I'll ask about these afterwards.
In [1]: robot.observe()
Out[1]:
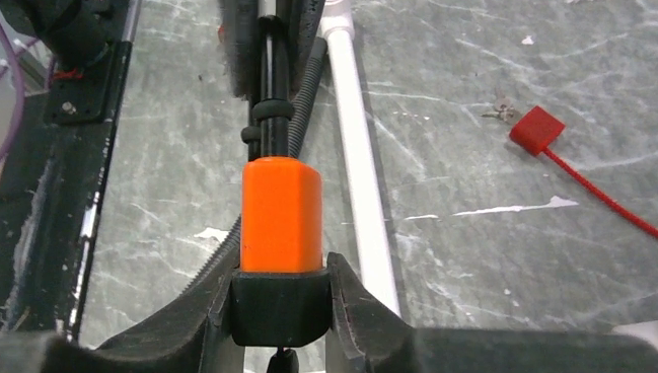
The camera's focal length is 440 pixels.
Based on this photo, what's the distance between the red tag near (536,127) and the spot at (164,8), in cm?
44.5
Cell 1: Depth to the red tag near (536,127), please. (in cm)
39.0
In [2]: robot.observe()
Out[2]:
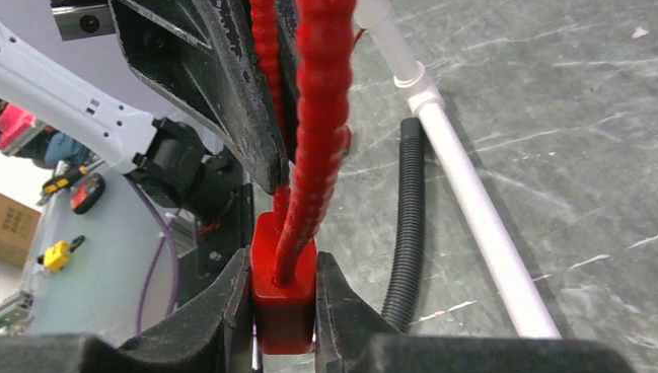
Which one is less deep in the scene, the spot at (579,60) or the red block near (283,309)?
red block near (283,309)
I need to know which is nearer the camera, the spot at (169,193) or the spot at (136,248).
spot at (169,193)
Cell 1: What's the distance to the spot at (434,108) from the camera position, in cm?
43.1
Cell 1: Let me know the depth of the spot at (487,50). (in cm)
45.6
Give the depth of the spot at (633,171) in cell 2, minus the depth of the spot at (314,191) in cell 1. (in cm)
22.9
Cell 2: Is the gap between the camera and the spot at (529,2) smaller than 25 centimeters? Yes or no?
No.
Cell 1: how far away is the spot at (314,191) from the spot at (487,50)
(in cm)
39.8
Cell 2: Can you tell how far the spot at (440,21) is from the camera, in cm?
55.7
